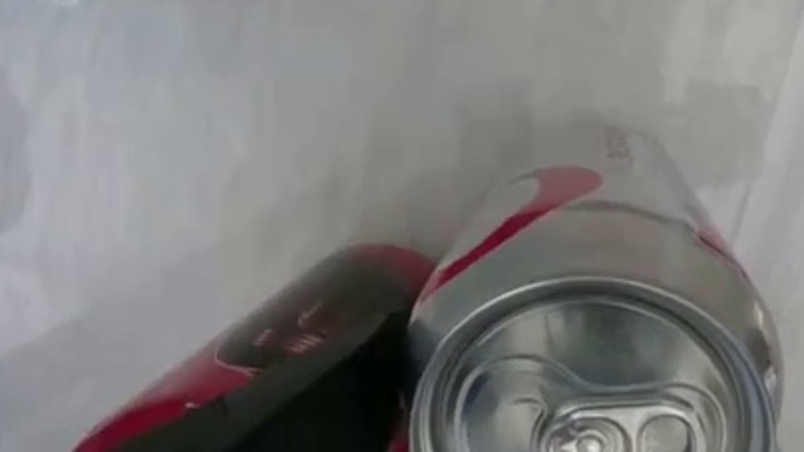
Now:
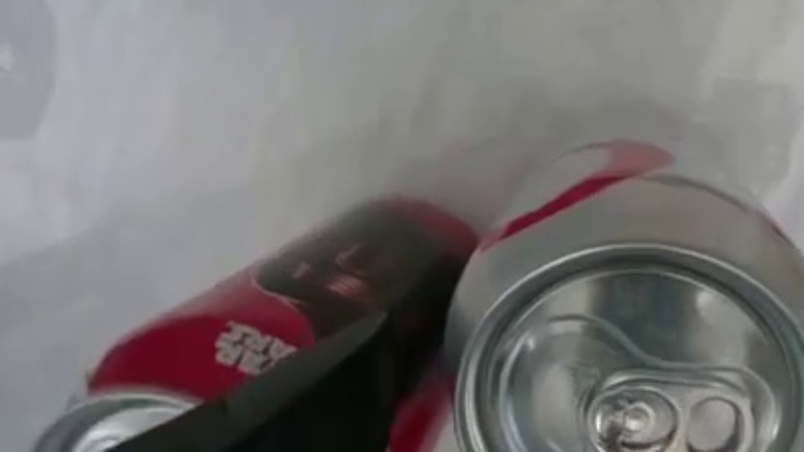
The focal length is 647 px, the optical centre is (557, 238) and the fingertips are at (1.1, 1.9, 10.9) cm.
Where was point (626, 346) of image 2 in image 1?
[569, 378]
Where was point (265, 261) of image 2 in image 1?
[230, 333]
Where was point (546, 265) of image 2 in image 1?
[483, 306]
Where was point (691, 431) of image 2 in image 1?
[645, 449]
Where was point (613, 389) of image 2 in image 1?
[563, 420]
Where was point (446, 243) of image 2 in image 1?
[415, 284]
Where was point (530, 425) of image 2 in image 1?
out of view
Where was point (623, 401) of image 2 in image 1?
[574, 430]
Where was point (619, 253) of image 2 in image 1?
[554, 288]
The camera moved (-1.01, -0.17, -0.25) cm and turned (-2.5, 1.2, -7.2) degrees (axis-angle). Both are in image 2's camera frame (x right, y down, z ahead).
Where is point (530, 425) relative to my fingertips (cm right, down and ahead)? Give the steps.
Match in image 1: out of view, so can't triangulate
Estimated depth ≈ 10.1 cm
Right of the camera = (x − centre x) × depth ÷ focal length = (530 − 557) × 10.1 ÷ 647 = -0.4 cm
Down from the camera = (y − centre y) × depth ÷ focal length = (425 − 238) × 10.1 ÷ 647 = 2.9 cm
From the fingertips = (right, down, depth) − fingertips = (-0.4, 2.9, 10.1) − (1.1, 1.9, 10.9) = (-1.5, 1.0, -0.8) cm
Between the fingers? yes
